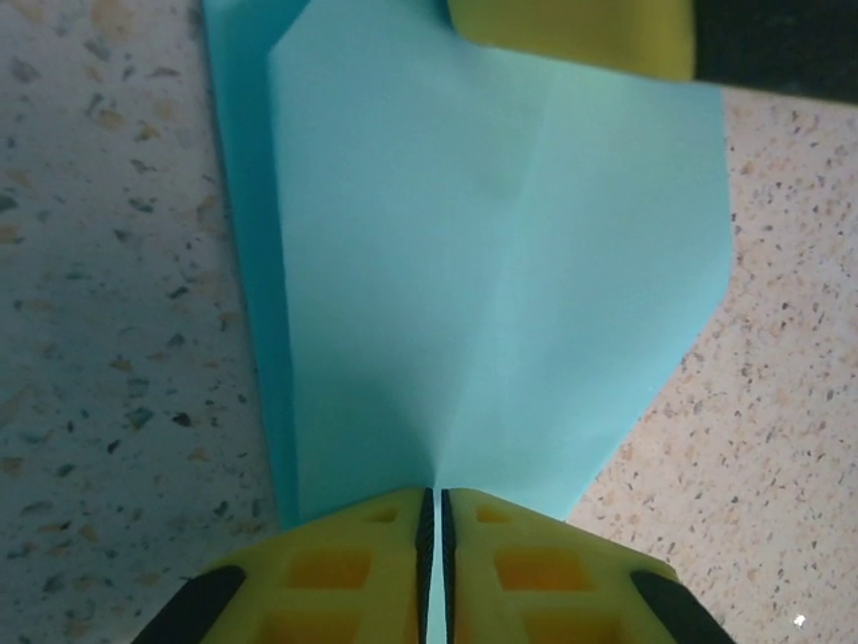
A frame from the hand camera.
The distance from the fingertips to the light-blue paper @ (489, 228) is 5 centimetres.
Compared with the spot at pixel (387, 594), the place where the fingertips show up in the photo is higher.
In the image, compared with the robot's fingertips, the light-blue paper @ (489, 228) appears higher.
